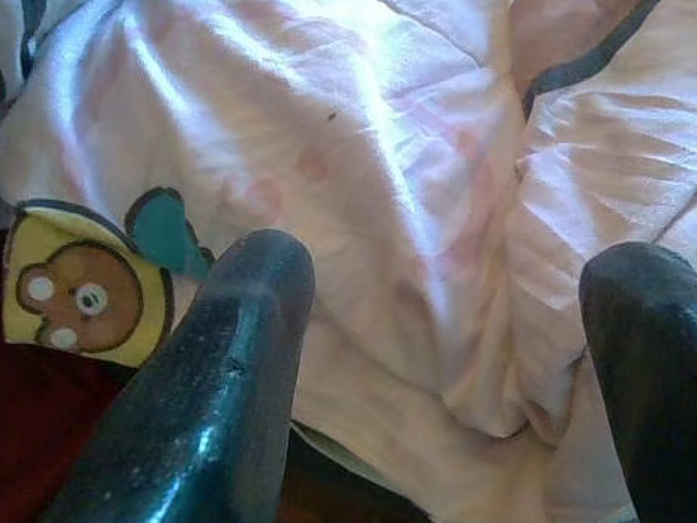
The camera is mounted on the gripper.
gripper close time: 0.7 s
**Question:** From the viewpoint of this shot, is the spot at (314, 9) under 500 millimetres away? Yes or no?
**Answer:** Yes.

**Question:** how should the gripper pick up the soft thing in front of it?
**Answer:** pinch a raised fold gently

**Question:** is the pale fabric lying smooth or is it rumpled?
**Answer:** it's rumpled, with lots of creases and folds.

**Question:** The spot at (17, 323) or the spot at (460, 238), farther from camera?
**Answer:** As for the spot at (17, 323) and the spot at (460, 238), the farther away is the spot at (17, 323).

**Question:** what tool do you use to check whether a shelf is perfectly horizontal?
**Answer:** a spirit level

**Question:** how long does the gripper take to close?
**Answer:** 0.7 s

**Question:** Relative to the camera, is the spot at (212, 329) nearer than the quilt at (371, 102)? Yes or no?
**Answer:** Yes.

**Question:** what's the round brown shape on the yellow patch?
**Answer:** a cartoon animal face, like a bear

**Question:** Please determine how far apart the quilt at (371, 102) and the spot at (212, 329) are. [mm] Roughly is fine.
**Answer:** Taking depth into account, the quilt at (371, 102) and the spot at (212, 329) are 193 millimetres apart.

